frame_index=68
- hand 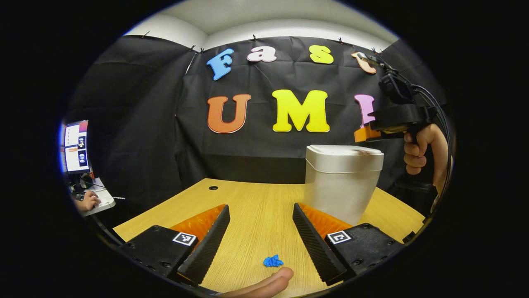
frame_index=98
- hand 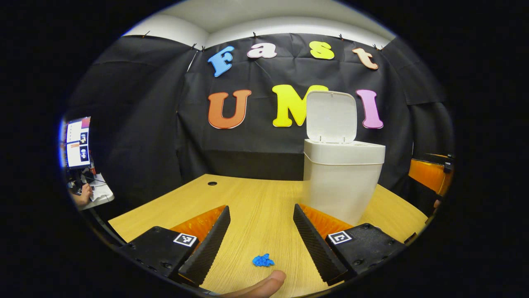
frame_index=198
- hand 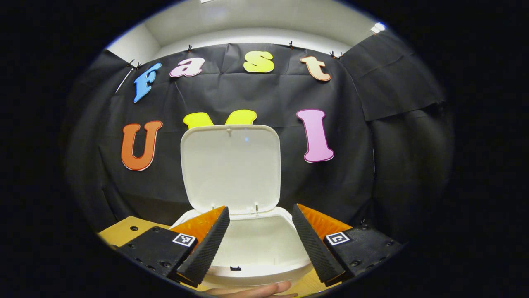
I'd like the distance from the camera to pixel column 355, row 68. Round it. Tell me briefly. Close to 53 cm.
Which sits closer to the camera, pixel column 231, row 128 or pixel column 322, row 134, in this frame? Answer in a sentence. Pixel column 231, row 128 is closer.
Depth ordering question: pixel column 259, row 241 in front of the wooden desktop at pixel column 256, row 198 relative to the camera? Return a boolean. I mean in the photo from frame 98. true
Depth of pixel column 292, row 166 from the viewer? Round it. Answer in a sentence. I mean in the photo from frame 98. It's 75 cm away.
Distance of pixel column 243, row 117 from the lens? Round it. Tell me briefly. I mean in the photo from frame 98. About 76 cm from the camera.
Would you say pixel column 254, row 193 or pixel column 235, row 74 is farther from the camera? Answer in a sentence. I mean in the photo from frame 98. Pixel column 235, row 74 is deeper.
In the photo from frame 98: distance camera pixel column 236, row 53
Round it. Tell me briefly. Roughly 74 cm from the viewpoint.
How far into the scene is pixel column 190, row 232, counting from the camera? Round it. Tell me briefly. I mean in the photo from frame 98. Roughly 8 cm.
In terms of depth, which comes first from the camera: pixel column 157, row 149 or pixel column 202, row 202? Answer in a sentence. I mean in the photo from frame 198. It looks like pixel column 202, row 202 is nearer.
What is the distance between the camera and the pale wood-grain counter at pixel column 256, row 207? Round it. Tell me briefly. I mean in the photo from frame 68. About 47 cm from the camera.
